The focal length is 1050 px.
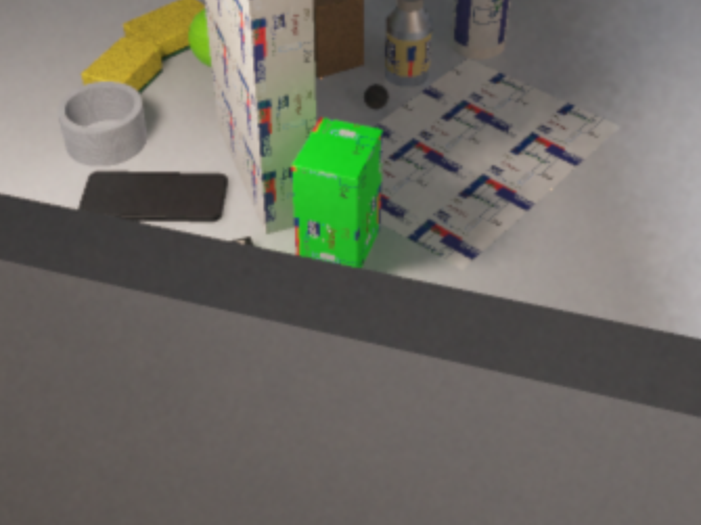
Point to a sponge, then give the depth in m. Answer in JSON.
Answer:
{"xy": [126, 65], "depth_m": 1.202}

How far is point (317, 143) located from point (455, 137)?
25.8cm

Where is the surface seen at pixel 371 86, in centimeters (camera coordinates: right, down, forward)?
(2.4, -20.0, 118.7)

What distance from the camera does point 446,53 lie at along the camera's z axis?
1.283 m

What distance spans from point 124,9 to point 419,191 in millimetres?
519

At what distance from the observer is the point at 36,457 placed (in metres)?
0.287

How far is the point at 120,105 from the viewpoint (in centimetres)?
117.2

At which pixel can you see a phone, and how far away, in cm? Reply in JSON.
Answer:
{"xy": [155, 195], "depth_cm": 108.4}

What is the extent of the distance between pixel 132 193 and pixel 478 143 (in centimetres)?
38.0

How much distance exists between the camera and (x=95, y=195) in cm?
108.4

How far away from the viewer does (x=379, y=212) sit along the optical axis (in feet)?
3.413

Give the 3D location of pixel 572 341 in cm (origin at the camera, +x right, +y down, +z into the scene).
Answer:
(4.5, 1.6, 21.3)

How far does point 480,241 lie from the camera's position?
104.8 cm

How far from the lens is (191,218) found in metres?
1.062

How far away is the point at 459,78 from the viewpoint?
1245 millimetres
